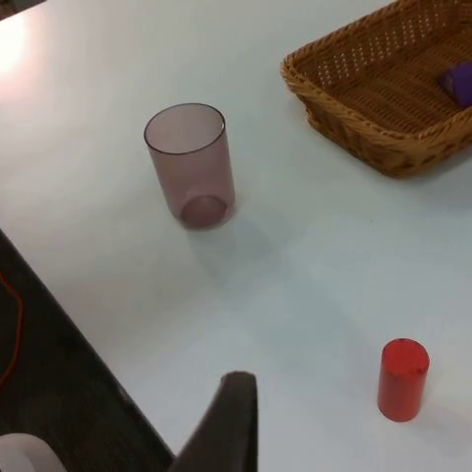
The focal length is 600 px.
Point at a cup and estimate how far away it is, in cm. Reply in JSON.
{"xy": [189, 162], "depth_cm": 48.9}
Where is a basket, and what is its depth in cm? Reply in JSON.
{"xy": [371, 138], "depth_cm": 52.1}
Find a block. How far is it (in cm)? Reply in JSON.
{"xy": [464, 83], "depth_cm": 61.2}
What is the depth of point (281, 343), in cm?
46.3
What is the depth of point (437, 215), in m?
0.534
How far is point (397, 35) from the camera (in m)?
0.677
